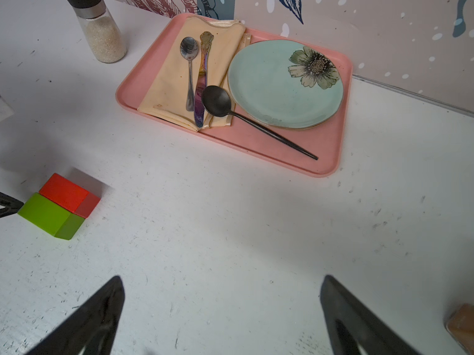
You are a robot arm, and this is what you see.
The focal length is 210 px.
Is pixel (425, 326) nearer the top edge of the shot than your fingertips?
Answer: No
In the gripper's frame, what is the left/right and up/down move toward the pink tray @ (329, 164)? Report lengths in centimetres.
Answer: Right 16 cm, down 5 cm
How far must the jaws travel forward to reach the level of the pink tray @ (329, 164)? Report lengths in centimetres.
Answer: 23 cm
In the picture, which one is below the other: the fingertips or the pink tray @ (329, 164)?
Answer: The fingertips
